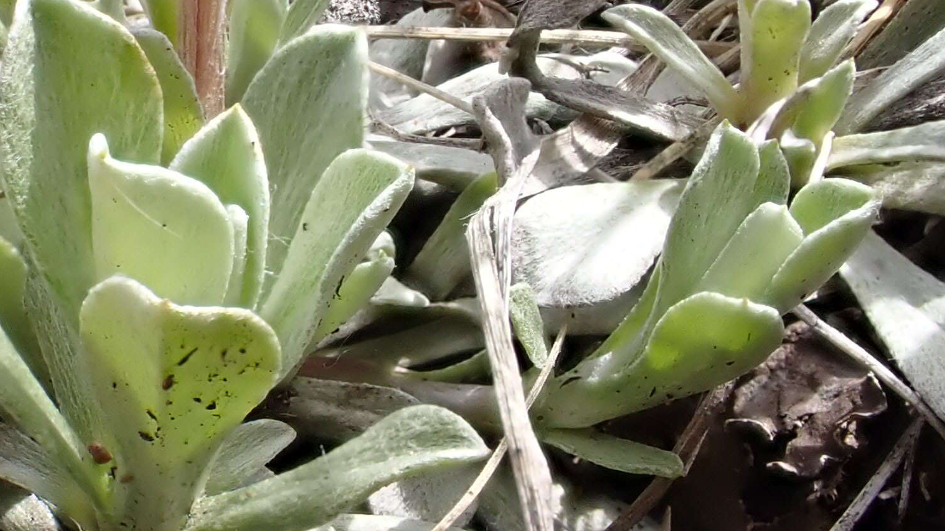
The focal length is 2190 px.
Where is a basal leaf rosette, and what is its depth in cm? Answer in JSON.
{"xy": [718, 282], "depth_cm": 11.6}
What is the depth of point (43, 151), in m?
0.112
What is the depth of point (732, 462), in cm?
12.2
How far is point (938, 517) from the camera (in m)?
0.121
